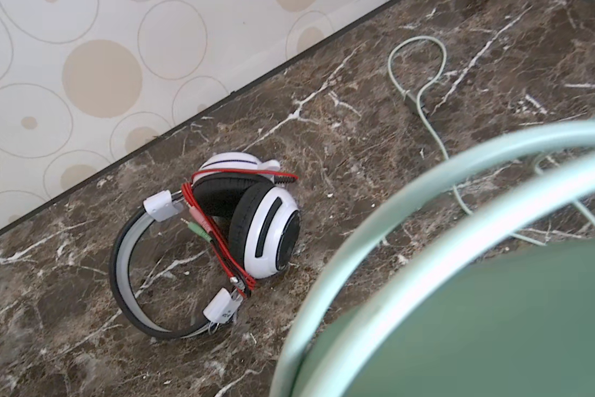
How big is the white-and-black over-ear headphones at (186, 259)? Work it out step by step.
True size ≈ 23.4 cm
Endpoints: (126, 317), (280, 171)
Size in pixels = √((280 - 126)² + (317 - 171)²) = 212 px
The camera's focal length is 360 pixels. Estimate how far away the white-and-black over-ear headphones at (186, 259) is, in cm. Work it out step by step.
Depth = focal length · true size / size in pixels = 360 · 23.4 / 212 = 39.7 cm
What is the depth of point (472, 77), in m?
0.536
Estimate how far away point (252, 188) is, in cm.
38.0
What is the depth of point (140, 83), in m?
0.538
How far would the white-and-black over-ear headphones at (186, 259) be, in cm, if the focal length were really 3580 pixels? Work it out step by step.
Depth = focal length · true size / size in pixels = 3580 · 23.4 / 212 = 395.2 cm
